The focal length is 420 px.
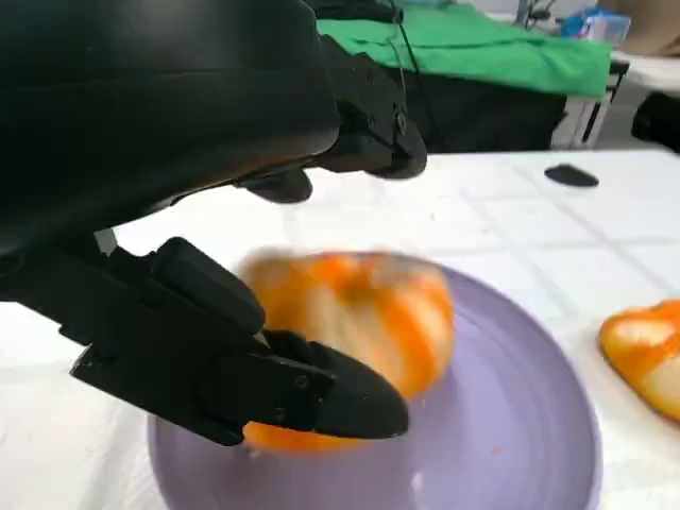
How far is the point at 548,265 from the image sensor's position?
0.326 meters

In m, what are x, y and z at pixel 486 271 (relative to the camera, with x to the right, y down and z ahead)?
(0.105, 0.011, 0.314)

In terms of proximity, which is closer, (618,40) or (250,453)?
(250,453)

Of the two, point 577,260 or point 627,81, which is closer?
point 577,260

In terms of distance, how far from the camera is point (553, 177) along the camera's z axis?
47.3cm

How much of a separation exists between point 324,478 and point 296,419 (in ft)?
0.294

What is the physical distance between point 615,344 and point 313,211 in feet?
0.828

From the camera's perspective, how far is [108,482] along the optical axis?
0.172m

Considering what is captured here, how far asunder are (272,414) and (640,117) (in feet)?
6.118

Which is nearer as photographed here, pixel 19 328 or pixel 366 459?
pixel 366 459

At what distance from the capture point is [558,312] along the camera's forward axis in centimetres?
27.7

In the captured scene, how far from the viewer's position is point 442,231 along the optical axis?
1.195ft

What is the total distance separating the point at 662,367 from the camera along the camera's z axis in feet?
0.680

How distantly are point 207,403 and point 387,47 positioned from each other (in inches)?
25.03

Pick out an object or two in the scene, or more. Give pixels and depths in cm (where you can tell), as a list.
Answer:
- plate [510,436]: 19.5 cm
- bread [361,312]

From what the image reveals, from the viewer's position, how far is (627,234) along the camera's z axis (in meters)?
0.373

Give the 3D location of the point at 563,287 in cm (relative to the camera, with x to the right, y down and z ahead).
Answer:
(15.7, 2.2, 30.0)

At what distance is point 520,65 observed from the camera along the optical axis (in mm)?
636
